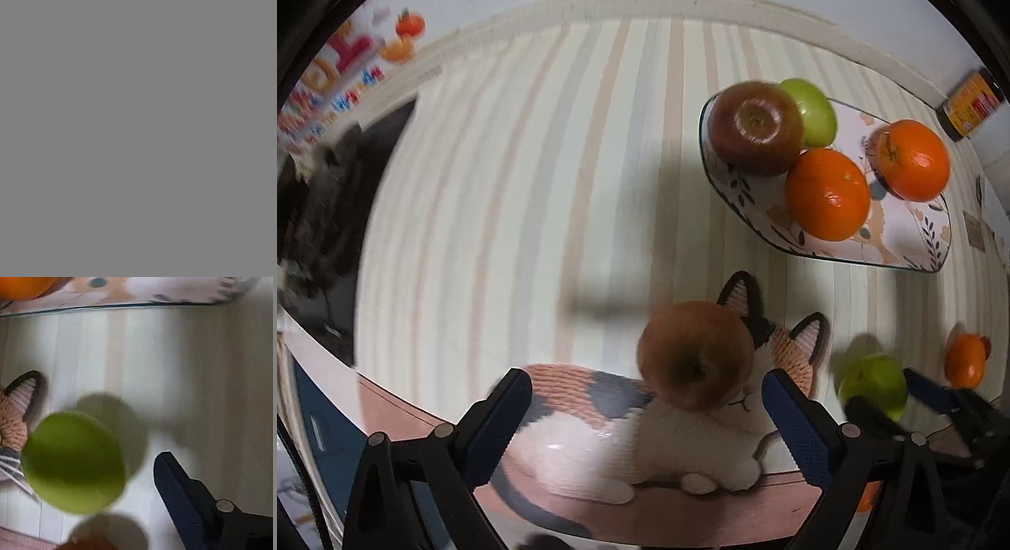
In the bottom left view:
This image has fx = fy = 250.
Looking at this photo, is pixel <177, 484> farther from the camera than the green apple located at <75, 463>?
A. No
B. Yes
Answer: A
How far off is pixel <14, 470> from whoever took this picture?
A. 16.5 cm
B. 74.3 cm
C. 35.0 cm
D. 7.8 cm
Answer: A
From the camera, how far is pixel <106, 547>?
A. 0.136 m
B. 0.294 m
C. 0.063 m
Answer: A
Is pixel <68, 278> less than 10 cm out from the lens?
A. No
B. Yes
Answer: A
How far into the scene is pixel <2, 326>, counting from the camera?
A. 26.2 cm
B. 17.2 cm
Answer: B
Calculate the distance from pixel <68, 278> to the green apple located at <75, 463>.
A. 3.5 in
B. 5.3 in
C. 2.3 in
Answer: B
